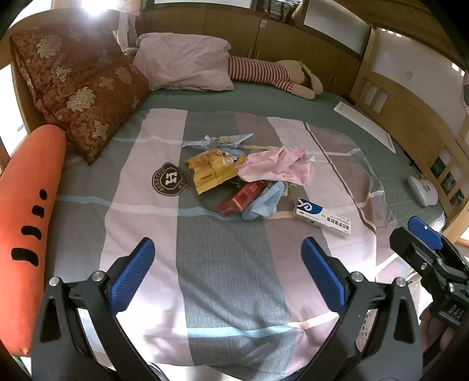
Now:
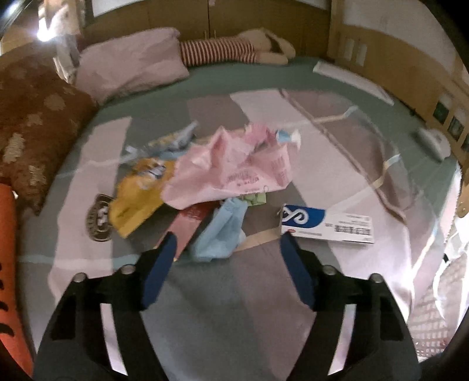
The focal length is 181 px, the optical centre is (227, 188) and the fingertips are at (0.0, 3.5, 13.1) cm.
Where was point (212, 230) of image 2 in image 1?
[265, 197]
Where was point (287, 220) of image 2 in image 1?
[300, 206]
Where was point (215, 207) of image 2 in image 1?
[265, 187]
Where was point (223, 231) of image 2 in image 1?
[269, 200]
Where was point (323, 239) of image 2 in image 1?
[319, 222]
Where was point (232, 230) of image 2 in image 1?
[274, 200]
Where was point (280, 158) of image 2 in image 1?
[306, 168]
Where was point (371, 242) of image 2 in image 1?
[348, 234]
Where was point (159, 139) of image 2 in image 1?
[219, 137]
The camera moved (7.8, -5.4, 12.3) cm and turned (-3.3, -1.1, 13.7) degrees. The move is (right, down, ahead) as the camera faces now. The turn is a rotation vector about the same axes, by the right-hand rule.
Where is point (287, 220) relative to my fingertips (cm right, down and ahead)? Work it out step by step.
Same point in image 1: (300, 206)
Lens distortion: small
With the camera's turn undone = (300, 206) rotated by (3.3, 1.1, -13.7) degrees = (305, 177)
Disparity in y = 177 − 220 = -43 px
Pixels from centre = 177 − 188 = -11 px
Depth = (focal length × move down − pixels from centre × move ahead) ÷ disparity = (181 × (-5.4) − (-11) × 12.3) ÷ (-43) = (-977.4 − (-135.3)) ÷ (-43) = -842.1 ÷ (-43) = 19.6 cm
Right of the camera ≈ 6.9 cm
Down from the camera ≈ 3.6 cm
Offset = (right, down, depth) − fingertips = (6.9, 3.6, 19.6) − (0.0, 3.5, 13.1) = (6.9, 0.1, 6.5) cm
Is that point where the fingertips would close? no
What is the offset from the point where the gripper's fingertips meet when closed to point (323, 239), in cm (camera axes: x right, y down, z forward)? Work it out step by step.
Same point in image 1: (319, 222)
Lens distortion: too large to triangulate
Depth ≈ 17.8 cm
Right of the camera ≈ 10.9 cm
Down from the camera ≈ 5.7 cm
Offset = (right, down, depth) − fingertips = (10.9, 5.7, 17.8) − (0.0, 3.5, 13.1) = (10.9, 2.2, 4.7) cm
Is that point where the fingertips would close? no
